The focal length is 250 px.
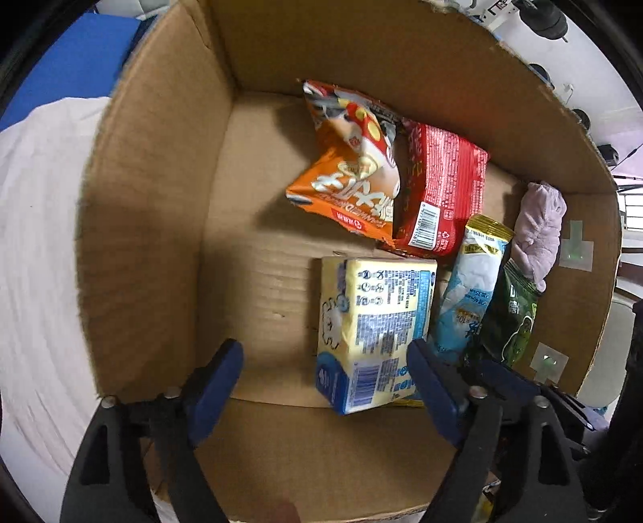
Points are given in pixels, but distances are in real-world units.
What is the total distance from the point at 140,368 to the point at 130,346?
0.014m

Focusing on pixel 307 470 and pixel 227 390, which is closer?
pixel 227 390

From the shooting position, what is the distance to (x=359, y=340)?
125 mm

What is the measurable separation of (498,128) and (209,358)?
268mm

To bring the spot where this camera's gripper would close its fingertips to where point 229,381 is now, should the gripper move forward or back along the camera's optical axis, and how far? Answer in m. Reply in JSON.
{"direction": "back", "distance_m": 0.038}

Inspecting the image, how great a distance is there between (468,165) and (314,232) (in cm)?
11.9

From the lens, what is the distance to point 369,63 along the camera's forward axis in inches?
3.77

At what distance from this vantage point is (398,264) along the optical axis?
12.7 cm

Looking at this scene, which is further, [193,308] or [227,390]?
[193,308]

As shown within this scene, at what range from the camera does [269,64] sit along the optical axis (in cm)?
10.4

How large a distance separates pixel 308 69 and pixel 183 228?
0.387 feet

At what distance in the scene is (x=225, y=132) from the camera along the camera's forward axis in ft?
0.454

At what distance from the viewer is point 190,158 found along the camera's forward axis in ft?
0.345

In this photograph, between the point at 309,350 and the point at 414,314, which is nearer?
the point at 414,314

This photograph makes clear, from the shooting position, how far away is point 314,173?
0.364 feet

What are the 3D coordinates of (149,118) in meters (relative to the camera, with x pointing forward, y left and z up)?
(0.062, 0.067, 0.059)

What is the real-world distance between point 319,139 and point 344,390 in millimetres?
146

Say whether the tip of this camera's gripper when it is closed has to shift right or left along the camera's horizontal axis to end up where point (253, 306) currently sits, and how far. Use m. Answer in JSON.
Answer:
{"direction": "left", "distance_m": 0.048}

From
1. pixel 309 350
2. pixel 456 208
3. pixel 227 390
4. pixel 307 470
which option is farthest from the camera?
pixel 309 350

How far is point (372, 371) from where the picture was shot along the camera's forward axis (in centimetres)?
12.9

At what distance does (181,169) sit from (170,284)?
6.0 centimetres

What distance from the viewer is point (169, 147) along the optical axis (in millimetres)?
83

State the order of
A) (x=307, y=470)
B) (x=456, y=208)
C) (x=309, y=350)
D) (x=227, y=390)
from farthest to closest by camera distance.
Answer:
(x=309, y=350)
(x=456, y=208)
(x=307, y=470)
(x=227, y=390)

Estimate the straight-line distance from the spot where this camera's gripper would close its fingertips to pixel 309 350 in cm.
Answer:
4.7

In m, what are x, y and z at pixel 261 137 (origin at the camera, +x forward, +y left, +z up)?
(0.145, 0.043, 0.092)

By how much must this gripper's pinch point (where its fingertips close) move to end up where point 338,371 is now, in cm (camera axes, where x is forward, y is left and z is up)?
(0.3, -0.9, -2.2)

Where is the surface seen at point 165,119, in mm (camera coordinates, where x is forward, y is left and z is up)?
(72, 67, 65)
